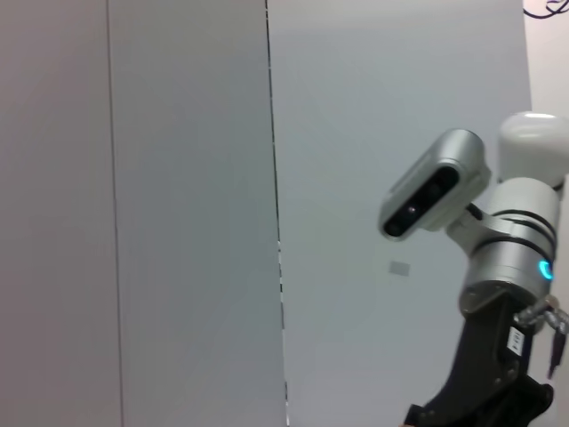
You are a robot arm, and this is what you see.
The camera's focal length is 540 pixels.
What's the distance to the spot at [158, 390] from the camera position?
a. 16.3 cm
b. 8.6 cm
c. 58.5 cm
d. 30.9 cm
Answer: c
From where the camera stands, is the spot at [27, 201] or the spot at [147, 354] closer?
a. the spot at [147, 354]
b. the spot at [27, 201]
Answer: b
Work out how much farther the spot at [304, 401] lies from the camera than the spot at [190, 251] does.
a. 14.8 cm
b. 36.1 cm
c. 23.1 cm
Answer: c
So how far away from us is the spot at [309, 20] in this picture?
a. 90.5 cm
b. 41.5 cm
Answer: a
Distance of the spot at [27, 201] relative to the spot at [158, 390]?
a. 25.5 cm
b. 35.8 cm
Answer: a
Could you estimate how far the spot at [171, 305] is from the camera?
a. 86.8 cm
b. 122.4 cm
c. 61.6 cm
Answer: c
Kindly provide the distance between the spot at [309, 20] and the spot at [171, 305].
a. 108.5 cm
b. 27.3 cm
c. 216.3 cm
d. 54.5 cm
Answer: d
